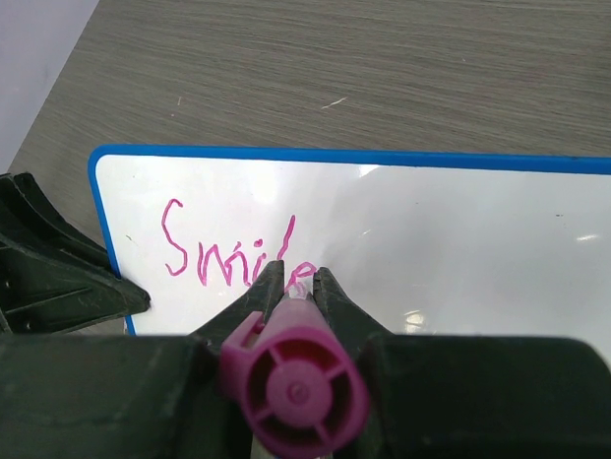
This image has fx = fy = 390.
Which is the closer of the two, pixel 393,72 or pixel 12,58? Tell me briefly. Should be pixel 393,72.
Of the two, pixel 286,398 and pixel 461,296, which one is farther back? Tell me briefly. It would be pixel 461,296.
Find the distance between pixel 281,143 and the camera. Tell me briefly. Approximately 36.2 cm.
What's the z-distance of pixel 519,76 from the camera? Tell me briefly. About 29.3 cm.
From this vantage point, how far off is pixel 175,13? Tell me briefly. Somewhere near 46.6 cm.
